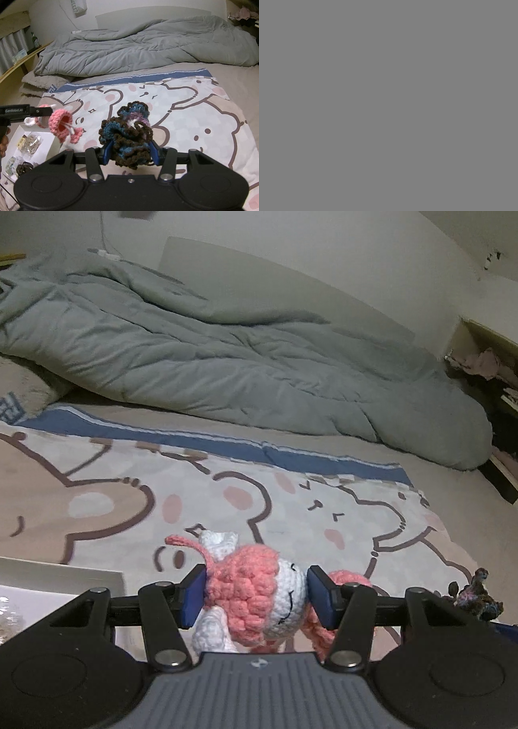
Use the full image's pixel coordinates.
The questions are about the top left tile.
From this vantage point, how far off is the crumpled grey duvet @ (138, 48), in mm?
674 millimetres.

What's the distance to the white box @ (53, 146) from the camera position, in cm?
32.6 centimetres.

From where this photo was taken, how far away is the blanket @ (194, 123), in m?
0.332 metres.

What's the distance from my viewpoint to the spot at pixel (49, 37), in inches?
37.4 inches.

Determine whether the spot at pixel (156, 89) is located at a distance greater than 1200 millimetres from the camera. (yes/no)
No.

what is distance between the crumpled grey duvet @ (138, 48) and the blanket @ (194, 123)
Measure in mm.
569 millimetres.

